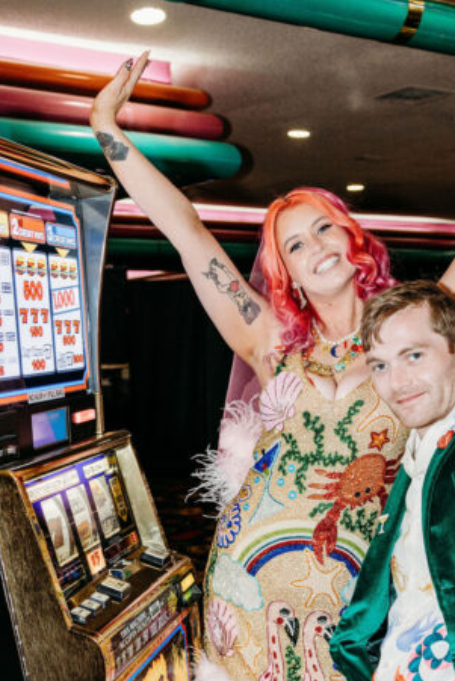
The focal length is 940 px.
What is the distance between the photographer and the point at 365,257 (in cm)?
211

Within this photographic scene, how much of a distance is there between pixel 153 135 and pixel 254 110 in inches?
63.5

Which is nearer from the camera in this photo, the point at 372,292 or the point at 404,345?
the point at 404,345

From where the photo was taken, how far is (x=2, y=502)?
1639mm

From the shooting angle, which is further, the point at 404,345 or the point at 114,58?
the point at 114,58

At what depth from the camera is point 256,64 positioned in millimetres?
5893

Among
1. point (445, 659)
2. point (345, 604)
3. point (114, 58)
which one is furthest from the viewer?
point (114, 58)

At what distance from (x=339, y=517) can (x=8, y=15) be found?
4.22 meters

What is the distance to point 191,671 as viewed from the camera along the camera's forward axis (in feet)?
7.34

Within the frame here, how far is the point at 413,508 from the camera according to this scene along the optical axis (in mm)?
1674

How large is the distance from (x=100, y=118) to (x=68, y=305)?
0.43 m

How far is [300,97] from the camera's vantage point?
659 cm

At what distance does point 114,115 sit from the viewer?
227cm

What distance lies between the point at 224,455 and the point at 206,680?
1.68 ft

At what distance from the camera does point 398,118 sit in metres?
7.11

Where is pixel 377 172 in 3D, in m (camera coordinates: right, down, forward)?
(1.45, -1.58, 9.36)

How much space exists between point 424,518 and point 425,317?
1.15ft

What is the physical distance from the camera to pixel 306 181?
10.0 m

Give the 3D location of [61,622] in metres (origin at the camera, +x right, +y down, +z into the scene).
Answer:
(-0.30, 0.50, 1.66)

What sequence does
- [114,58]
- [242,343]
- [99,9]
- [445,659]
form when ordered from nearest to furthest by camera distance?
[445,659] → [242,343] → [99,9] → [114,58]

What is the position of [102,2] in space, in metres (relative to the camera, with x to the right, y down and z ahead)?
(-0.58, -1.60, 5.02)

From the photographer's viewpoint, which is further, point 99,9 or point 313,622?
point 99,9

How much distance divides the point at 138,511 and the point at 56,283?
1.81 ft
